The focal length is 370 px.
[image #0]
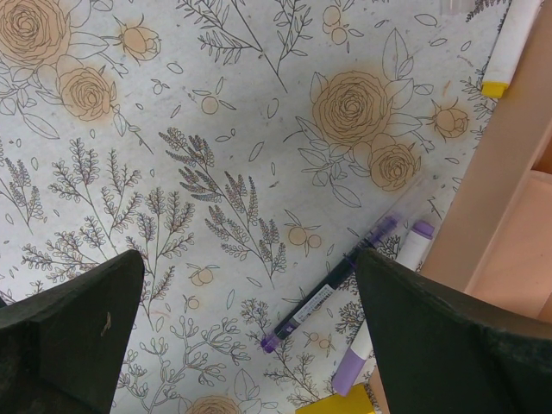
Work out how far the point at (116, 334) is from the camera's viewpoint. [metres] Maybe 0.116 m.
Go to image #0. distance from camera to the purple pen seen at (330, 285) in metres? The depth is 0.224 m.
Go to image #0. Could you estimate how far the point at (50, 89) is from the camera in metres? Depth: 0.187 m.
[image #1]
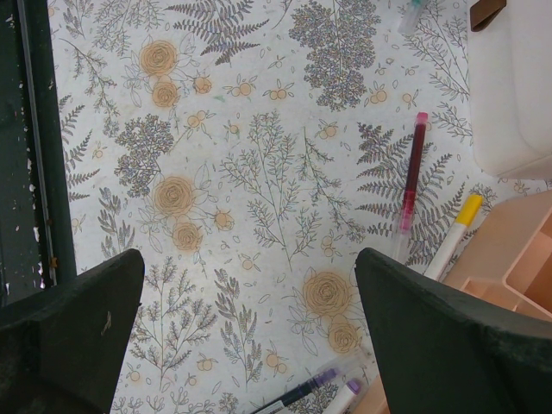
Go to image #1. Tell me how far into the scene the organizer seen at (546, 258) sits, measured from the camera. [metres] The depth is 0.342 m.
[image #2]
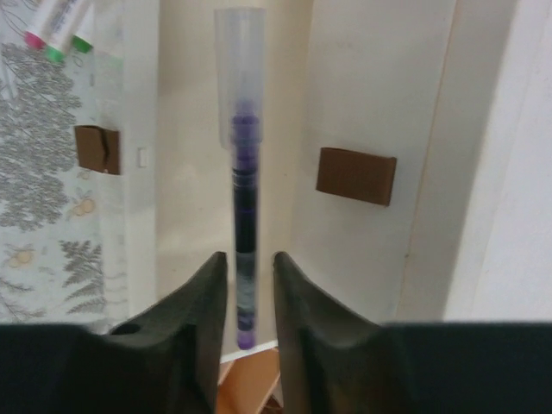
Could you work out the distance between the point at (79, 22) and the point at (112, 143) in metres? 0.141 m
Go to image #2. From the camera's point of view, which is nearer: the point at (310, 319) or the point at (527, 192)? The point at (310, 319) is nearer the lens.
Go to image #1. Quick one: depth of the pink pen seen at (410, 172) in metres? Depth: 0.352 m.
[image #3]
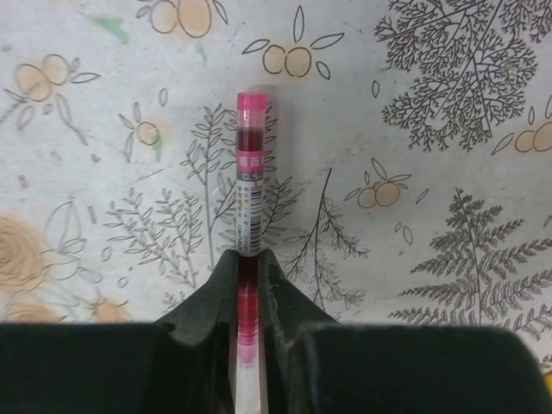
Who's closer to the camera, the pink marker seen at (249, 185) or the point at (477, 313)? The pink marker seen at (249, 185), it seems.
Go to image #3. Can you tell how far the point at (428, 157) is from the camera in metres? 0.144 m.
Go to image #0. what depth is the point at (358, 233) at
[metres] I'd say 0.226 m.
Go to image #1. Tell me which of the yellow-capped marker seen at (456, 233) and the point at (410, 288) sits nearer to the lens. The point at (410, 288), by the look of it.
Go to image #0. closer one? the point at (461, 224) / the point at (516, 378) The point at (516, 378) is closer.
